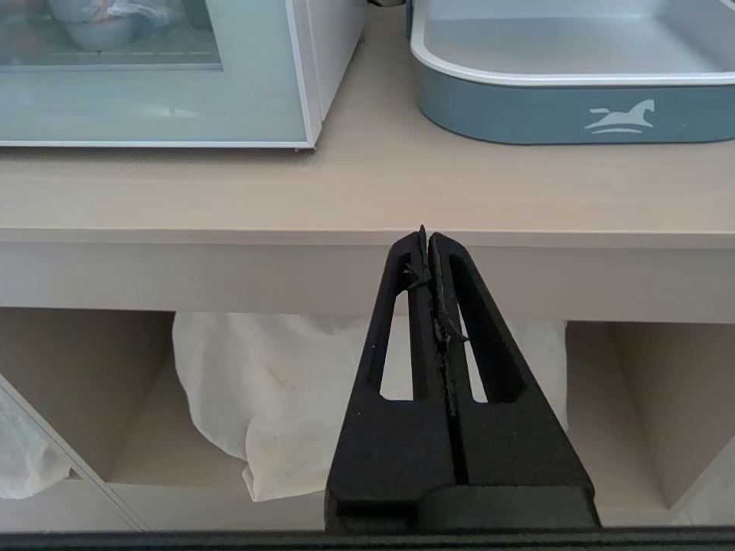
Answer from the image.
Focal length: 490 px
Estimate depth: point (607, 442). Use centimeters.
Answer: Approx. 73.8 centimeters.
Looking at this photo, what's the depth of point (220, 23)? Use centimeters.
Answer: Approx. 36.6 centimeters.
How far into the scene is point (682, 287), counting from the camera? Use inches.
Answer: Approx. 14.8 inches.
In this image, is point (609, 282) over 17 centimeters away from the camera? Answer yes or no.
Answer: Yes.
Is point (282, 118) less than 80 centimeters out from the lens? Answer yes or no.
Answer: Yes.
